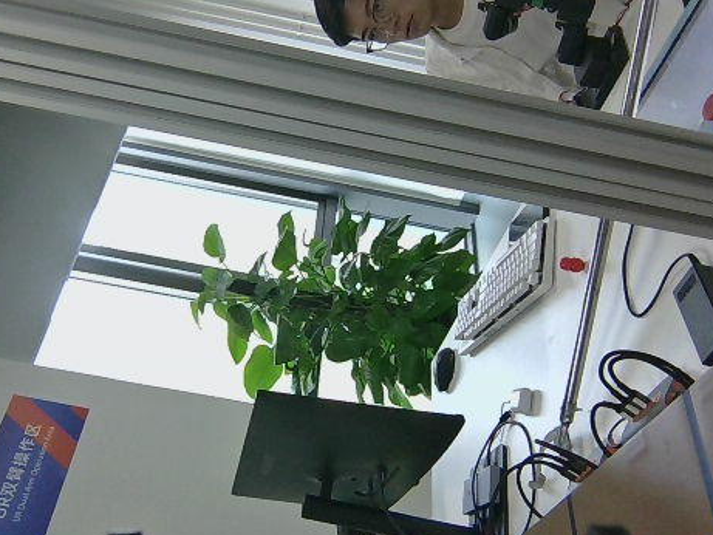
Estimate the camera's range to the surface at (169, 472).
104.6 inches
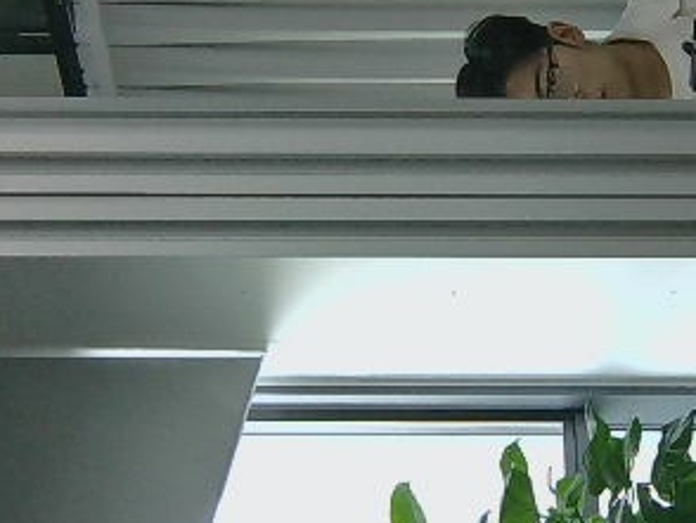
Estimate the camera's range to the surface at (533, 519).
124.8 inches
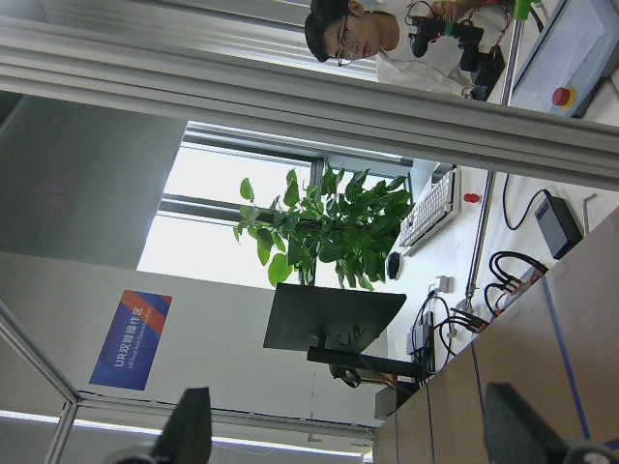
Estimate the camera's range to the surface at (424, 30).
42.4 inches
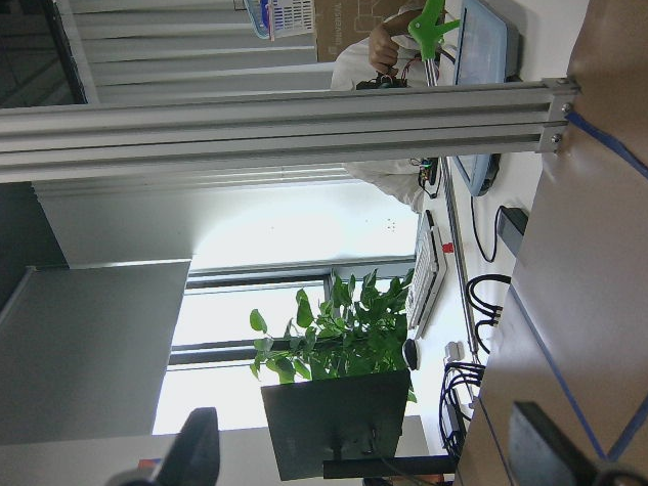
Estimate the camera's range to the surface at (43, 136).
16.6 inches
